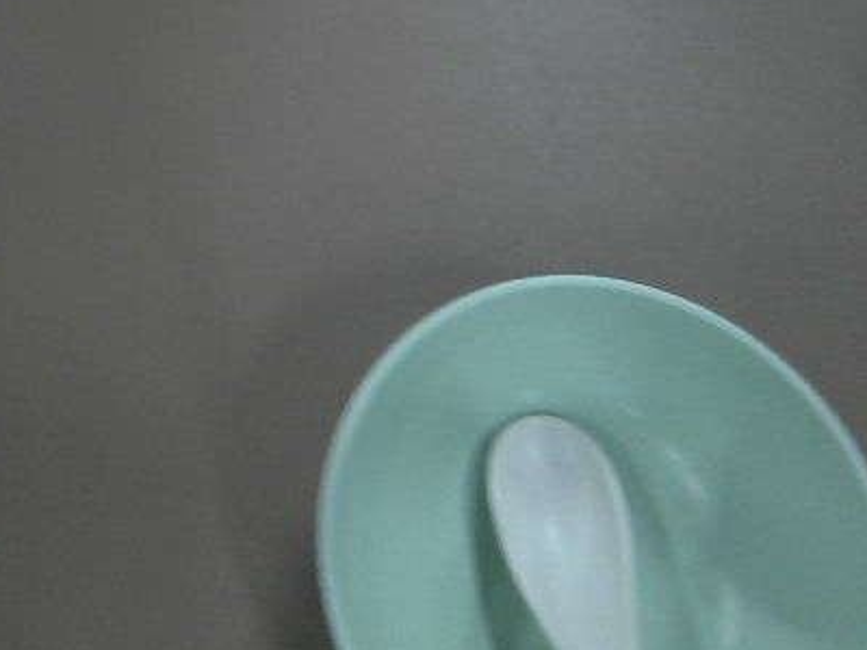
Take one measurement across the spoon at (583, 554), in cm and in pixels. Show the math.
Physical span ≈ 3.4 cm
Edge pixels: (508, 565), (630, 548)
Span in the image = √((630 − 508)² + (565 − 548)²) = 123 px
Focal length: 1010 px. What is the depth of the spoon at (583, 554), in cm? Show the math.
Depth = focal length × physical span ÷ span in the image = 1010 × 3.4 ÷ 123 = 27.9 cm
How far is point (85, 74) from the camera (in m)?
0.354
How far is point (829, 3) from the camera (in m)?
0.360
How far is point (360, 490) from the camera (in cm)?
25.3
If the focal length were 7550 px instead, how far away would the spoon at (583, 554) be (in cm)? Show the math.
Depth = focal length × physical span ÷ span in the image = 7550 × 3.4 ÷ 123 = 208.7 cm
